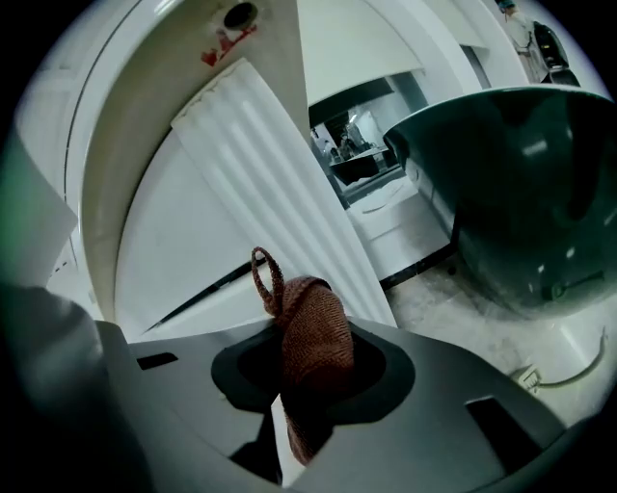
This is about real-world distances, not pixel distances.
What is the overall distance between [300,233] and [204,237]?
0.194ft

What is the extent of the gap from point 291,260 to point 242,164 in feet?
0.191

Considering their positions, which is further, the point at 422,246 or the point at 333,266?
the point at 422,246

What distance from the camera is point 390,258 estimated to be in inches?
24.52

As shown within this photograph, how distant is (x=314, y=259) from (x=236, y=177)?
0.062 meters

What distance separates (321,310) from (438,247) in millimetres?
799

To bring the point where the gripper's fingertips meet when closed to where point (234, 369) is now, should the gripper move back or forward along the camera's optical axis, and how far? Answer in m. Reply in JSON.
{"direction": "back", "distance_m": 0.060}

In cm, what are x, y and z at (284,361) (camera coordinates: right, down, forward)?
(-1.7, 6.9, 7.2)

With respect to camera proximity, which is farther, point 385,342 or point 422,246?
point 422,246

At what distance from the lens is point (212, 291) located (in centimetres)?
10.1

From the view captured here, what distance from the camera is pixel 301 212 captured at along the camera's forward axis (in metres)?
0.073

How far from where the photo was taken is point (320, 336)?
2.93 inches

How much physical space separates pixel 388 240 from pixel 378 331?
1.927ft

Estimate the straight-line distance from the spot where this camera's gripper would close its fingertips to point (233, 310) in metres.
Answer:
0.059

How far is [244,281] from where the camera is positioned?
0.094 metres

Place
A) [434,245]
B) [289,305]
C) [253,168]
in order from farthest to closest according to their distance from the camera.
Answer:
[434,245] → [289,305] → [253,168]

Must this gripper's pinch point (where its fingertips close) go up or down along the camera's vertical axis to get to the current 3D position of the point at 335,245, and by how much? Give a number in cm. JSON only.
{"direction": "up", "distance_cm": 5.4}

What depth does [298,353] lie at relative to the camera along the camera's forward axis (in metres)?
0.071

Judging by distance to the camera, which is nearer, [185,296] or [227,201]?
[227,201]

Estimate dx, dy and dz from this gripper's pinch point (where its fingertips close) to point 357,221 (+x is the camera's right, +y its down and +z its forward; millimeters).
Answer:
(181, -149, 450)

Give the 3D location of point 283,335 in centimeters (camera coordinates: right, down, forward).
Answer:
(-1.8, 5.5, 8.0)

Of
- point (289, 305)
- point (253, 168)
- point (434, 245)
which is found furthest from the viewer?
point (434, 245)

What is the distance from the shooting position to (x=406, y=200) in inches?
20.18

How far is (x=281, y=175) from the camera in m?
0.065

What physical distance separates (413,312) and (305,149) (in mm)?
752

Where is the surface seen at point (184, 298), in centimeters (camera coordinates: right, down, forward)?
(-11.8, 4.9, 10.4)

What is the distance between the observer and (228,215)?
72 millimetres
